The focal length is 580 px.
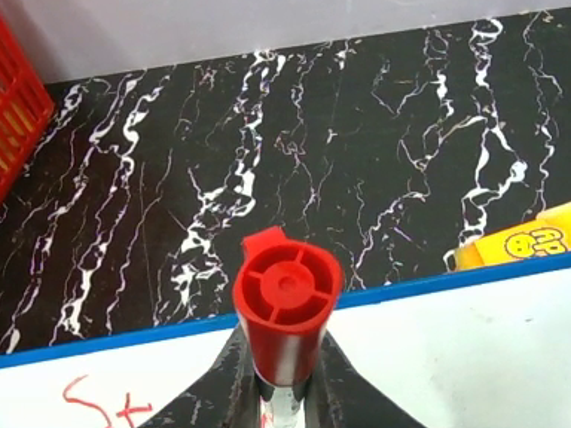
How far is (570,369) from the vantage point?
0.204 metres

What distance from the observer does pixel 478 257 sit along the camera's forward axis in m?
0.321

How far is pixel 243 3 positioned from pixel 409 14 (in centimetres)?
15.9

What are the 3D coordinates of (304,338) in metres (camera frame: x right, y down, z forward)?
(0.003, 0.017, 0.081)

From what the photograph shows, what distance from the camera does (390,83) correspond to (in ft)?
1.744

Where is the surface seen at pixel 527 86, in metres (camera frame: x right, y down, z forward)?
(0.196, -0.102, 0.478)

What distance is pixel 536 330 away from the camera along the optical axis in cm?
20.8

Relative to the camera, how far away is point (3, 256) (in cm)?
55.3

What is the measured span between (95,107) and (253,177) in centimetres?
24.5

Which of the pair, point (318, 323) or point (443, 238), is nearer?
point (318, 323)

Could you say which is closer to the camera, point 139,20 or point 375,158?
point 375,158

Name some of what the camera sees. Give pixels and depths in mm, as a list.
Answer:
- red marker (287,293): 78 mm

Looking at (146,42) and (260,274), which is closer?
(260,274)

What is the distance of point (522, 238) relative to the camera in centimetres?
31.9

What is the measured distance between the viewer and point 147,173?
560 millimetres

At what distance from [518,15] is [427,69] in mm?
96

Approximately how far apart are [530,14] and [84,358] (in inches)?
18.84

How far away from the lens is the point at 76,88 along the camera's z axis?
0.692 meters
